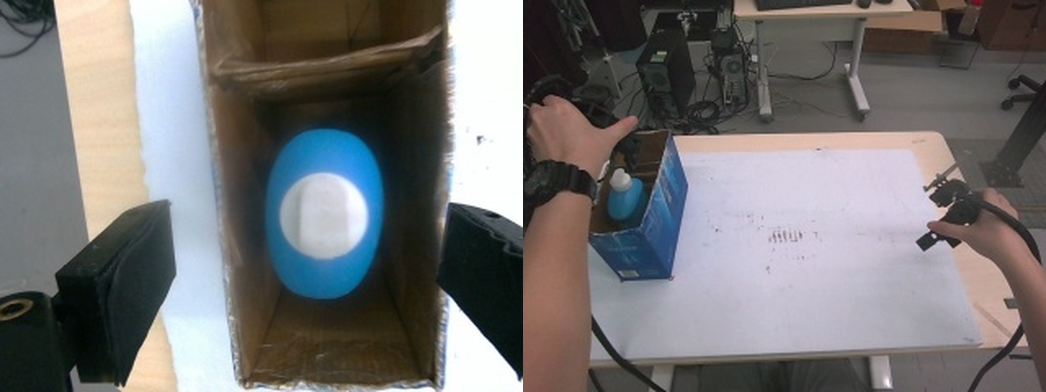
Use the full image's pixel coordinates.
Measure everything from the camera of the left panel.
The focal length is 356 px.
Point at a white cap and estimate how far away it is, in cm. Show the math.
Pixel: (324, 214)
Opposite edges: (281, 216), (367, 216)
Size in pixels = 367 - 281 = 86 px
Actual size ≈ 3.4 cm
Distance from the camera = focal length * actual size / size in pixels = 356 * 3.4 / 86 = 14.1 cm
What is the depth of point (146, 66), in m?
0.339
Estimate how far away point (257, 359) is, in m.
0.204
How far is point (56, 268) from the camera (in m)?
1.122
